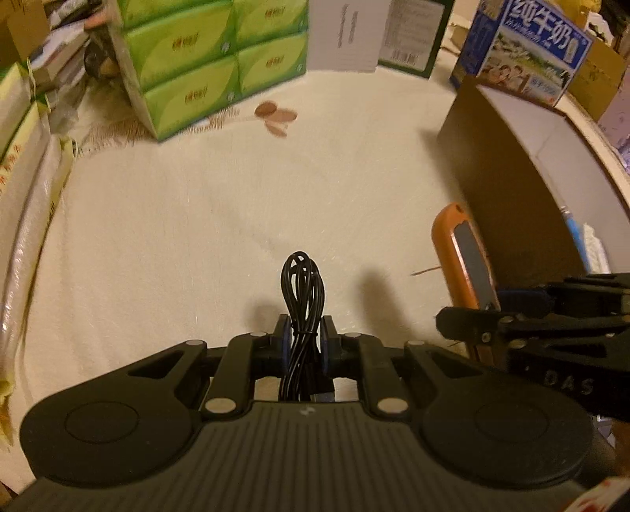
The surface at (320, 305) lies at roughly 14.9 cm from the camera.
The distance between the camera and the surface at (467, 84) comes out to 27.8 cm.
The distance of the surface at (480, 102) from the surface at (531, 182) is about 12.1 cm.
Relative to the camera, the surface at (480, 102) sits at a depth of 26.3 cm.
